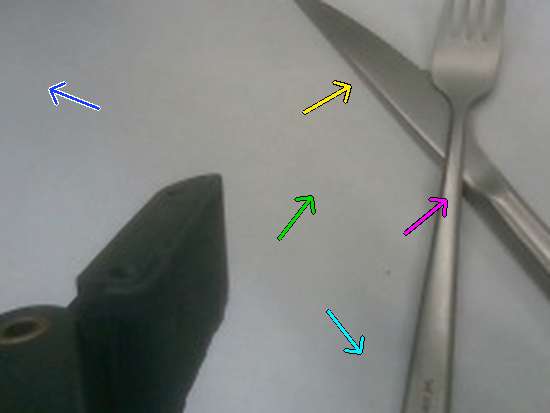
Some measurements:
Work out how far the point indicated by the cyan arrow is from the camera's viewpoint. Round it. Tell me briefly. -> That's 6 in.
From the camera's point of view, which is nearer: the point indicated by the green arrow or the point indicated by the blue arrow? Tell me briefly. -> The point indicated by the green arrow is nearer the lens.
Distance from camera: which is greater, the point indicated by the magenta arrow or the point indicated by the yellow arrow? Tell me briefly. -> Farther: the point indicated by the yellow arrow
